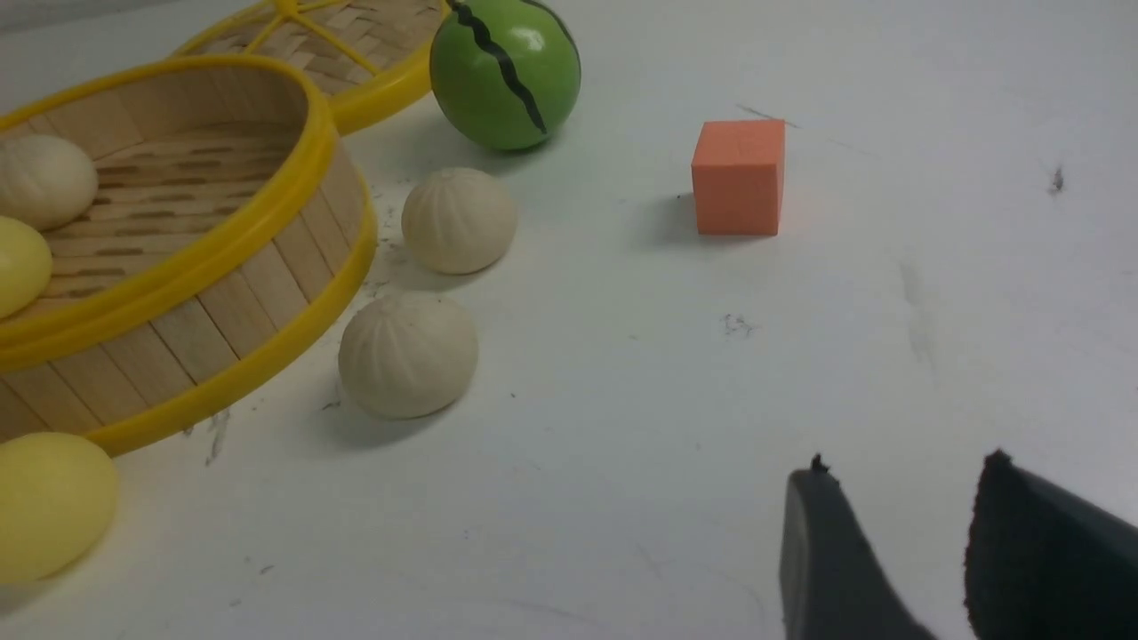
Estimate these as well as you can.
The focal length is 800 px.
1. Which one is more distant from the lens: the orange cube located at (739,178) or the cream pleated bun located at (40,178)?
The cream pleated bun.
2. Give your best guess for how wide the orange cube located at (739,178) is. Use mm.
36 mm.
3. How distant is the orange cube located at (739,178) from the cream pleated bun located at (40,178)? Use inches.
12.9 in.
